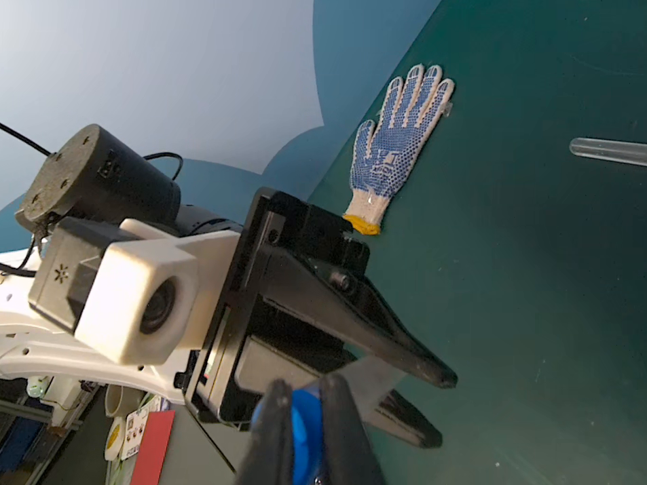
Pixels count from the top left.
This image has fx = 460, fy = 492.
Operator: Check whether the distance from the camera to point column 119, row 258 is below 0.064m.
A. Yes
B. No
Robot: B.
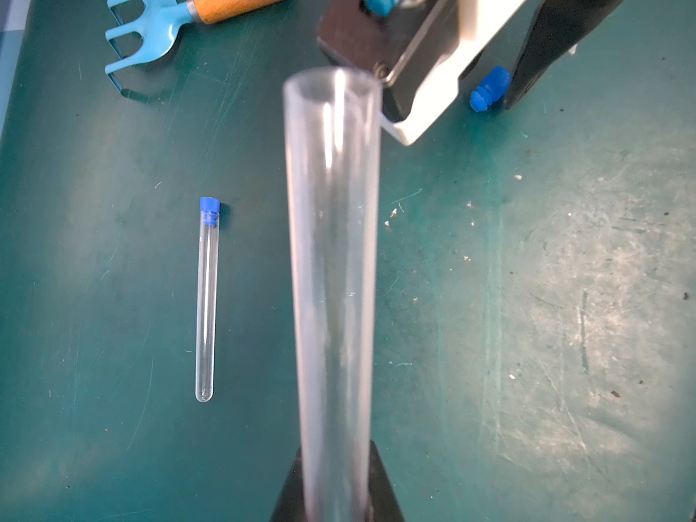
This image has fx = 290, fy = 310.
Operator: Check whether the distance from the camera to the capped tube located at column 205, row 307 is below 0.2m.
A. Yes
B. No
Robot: B.
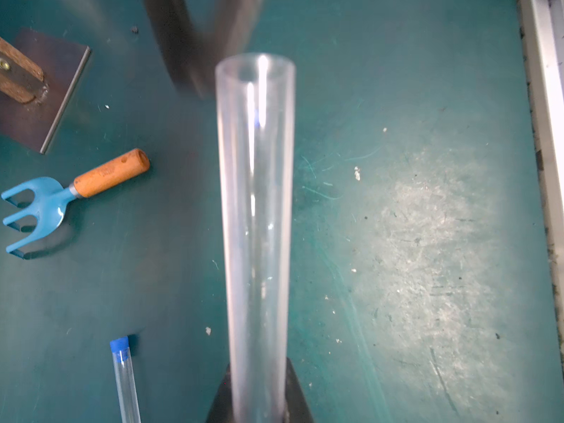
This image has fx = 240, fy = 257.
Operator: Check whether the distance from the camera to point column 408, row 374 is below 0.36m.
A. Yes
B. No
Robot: A.
